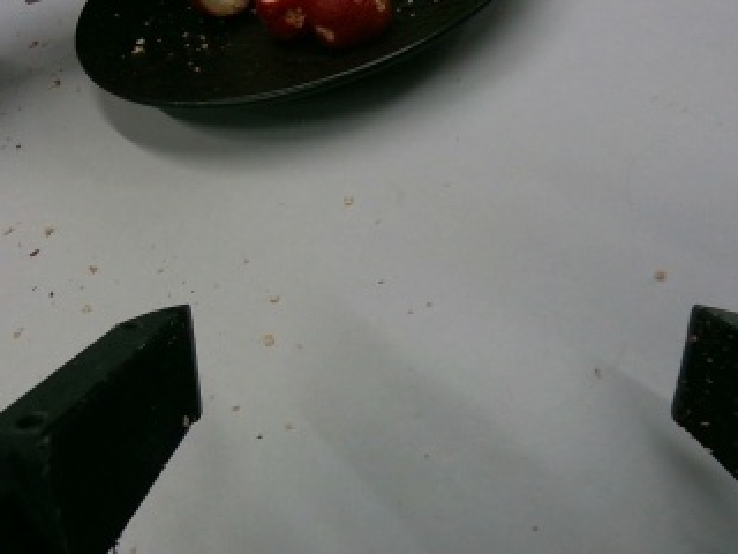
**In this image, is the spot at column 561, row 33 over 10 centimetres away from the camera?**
Yes.

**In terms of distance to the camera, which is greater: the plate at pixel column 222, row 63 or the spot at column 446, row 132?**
The plate at pixel column 222, row 63 lies farther out.

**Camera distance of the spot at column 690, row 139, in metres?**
Around 0.142 metres.

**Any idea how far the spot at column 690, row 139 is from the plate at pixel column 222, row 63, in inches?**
About 6.6 inches.

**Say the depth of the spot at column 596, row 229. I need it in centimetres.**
The spot at column 596, row 229 sits about 13.3 centimetres away.

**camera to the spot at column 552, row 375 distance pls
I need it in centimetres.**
Somewhere near 11.4 centimetres.

